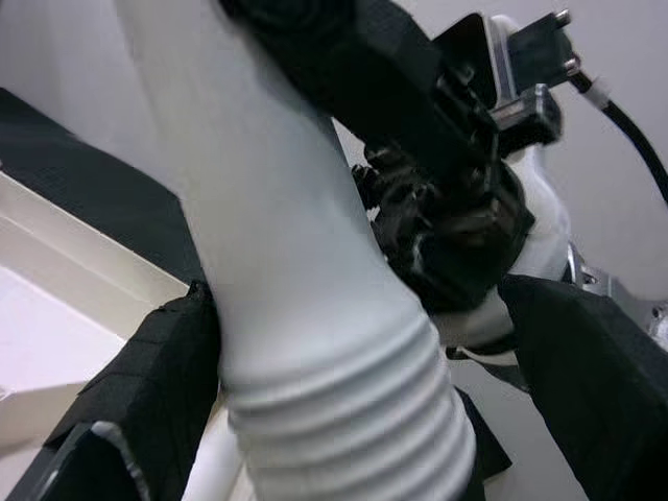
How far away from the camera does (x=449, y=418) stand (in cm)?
8.6

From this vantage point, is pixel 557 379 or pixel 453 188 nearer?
pixel 557 379

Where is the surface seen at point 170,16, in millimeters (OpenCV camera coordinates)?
(-29, -40, 73)

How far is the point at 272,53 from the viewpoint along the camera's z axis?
0.256 ft

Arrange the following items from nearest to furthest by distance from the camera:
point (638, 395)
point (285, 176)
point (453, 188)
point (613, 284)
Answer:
point (638, 395) < point (285, 176) < point (453, 188) < point (613, 284)

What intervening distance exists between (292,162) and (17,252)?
0.335 m

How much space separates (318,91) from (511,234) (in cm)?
7.2

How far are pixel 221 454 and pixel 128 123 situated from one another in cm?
50.8

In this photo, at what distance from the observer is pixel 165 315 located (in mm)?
78

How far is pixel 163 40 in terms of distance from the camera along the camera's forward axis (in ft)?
0.243

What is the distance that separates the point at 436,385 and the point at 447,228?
5.0cm

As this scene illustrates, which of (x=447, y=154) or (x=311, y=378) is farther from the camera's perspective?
(x=447, y=154)

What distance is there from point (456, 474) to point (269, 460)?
36 mm

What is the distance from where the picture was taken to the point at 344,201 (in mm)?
88

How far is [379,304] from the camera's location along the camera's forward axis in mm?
84

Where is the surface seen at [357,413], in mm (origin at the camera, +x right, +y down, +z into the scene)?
(3, 30, 75)

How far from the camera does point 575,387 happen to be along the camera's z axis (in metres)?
0.075

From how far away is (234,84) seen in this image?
75mm

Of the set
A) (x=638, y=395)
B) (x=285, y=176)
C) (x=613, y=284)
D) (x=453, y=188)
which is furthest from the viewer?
(x=613, y=284)

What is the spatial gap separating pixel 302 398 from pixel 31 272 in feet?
1.072

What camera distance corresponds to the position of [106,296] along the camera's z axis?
1.062 feet

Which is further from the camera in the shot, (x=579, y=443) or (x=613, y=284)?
(x=613, y=284)

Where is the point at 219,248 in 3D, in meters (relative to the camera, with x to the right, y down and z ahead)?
(-0.024, 0.001, 0.085)
